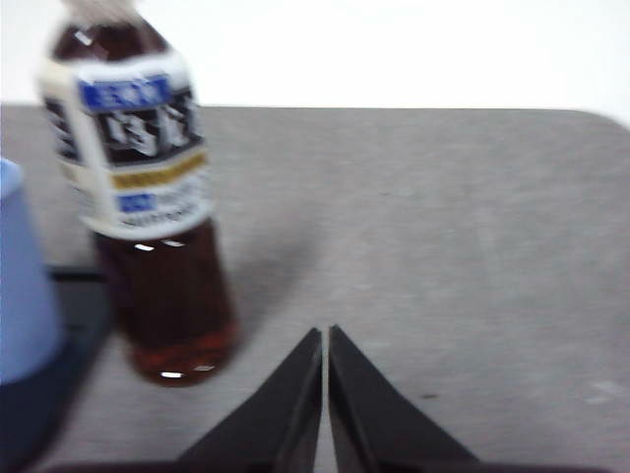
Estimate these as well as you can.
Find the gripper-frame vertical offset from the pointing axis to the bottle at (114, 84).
Up 6.4cm
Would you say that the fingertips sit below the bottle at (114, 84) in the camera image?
Yes
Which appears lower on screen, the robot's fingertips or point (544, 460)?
Point (544, 460)
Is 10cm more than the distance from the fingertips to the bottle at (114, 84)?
No
